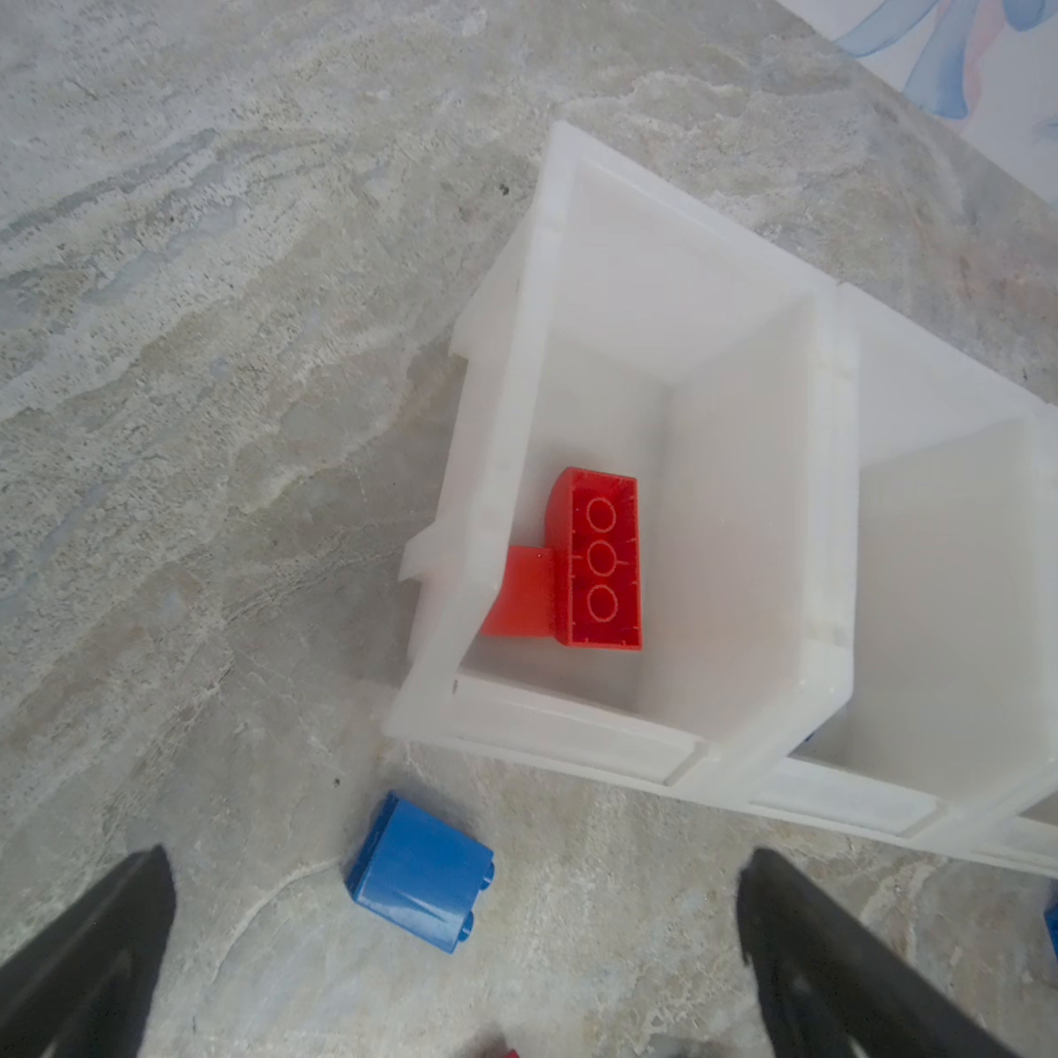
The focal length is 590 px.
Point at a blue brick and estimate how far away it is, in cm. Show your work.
Pixel: (416, 867)
Edges: (365, 840), (475, 901)
Span in the image = sqrt((475 - 365)^2 + (901 - 840)^2) = 126 px
True span: about 4.1 cm
Depth = focal length * true span / span in the image = 590 * 4.1 / 126 = 19.2 cm
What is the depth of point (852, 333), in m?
0.213
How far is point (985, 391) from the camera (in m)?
0.239
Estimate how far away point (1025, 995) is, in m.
0.288
